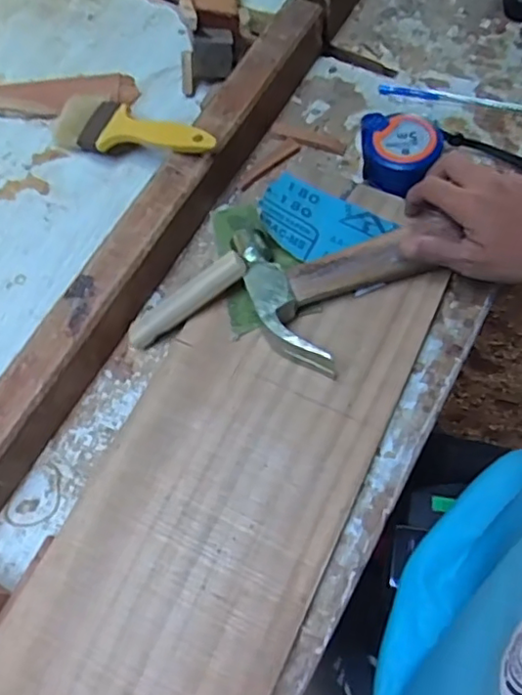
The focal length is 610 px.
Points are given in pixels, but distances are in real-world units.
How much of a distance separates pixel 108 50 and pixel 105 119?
0.10 metres

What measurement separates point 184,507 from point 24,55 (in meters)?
0.47

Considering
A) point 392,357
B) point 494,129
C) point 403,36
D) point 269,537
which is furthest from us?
point 403,36

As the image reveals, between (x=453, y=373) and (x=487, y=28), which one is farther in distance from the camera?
(x=487, y=28)

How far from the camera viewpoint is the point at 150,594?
379mm

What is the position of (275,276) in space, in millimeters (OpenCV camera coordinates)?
(10, -49, 424)

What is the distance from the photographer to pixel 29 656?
1.217 feet

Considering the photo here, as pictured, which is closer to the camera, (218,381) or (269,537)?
(269,537)

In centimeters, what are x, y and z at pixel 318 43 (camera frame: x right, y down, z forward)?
(5.1, -26.9, 54.7)

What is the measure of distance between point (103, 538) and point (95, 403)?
10.0cm

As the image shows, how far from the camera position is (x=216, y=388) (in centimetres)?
42.8

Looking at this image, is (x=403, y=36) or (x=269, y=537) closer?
(x=269, y=537)

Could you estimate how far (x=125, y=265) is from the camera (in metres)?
0.44

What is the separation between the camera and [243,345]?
436 millimetres

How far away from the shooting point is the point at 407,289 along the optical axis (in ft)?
1.45

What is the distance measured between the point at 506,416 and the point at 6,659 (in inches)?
40.74

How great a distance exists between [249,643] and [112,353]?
22.6 cm

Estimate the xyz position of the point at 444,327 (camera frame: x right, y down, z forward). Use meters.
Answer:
(0.137, -0.014, 0.450)

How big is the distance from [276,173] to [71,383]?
23.5 centimetres

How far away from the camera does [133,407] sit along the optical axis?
0.44 meters

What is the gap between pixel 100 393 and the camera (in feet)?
1.49

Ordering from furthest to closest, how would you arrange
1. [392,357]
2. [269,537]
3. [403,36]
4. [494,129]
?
1. [403,36]
2. [494,129]
3. [392,357]
4. [269,537]

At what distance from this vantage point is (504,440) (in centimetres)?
116.9
